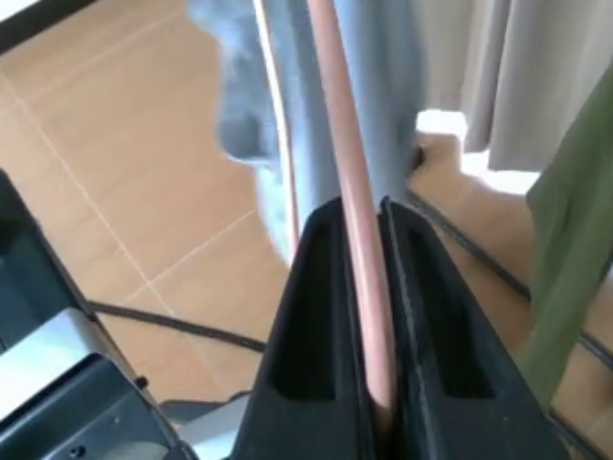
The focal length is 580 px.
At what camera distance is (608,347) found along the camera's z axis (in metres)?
1.05

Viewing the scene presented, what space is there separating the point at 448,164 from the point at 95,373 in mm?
944

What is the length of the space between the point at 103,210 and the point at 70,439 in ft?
3.54

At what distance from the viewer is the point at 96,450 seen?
40.8cm

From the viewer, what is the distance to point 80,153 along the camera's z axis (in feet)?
5.07

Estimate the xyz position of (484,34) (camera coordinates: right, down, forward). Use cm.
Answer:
(27.8, -30.4, 90.4)

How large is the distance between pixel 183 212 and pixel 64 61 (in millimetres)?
716

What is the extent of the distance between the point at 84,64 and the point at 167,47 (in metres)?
0.26

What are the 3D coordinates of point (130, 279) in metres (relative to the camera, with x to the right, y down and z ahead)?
(-0.391, 0.112, 1.308)

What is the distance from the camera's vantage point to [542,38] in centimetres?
87.4

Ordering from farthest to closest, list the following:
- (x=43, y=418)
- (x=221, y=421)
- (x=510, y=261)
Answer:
(x=510, y=261)
(x=221, y=421)
(x=43, y=418)

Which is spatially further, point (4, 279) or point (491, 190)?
point (491, 190)

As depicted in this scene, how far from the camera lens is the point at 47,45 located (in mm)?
1791

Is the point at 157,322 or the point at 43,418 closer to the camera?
the point at 43,418

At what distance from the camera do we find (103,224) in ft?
4.62

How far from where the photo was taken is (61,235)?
55.65 inches

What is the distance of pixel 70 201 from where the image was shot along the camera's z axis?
1465 millimetres

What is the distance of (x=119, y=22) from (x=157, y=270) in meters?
0.89

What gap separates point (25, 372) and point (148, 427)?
96mm

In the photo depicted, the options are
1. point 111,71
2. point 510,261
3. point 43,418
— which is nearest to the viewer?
point 43,418

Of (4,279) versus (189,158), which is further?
(189,158)

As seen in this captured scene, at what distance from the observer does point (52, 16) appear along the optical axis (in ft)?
5.97

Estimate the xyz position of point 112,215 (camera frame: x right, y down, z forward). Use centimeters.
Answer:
(-46.5, -3.3, 141.7)
